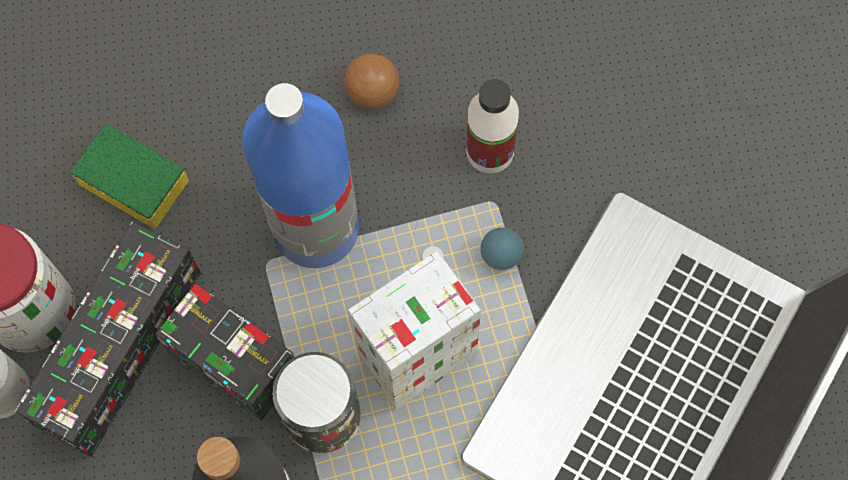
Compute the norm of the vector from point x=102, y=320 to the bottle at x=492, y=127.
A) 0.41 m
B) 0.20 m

A

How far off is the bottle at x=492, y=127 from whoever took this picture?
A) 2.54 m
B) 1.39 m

B

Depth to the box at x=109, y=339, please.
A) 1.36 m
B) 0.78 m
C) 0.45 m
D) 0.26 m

A

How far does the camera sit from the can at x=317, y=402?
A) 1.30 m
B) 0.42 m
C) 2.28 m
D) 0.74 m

A

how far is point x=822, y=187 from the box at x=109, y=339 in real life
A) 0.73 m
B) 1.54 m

A

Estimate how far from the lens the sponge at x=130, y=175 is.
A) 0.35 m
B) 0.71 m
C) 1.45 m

C

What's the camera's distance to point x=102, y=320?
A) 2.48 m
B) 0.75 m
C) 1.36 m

C

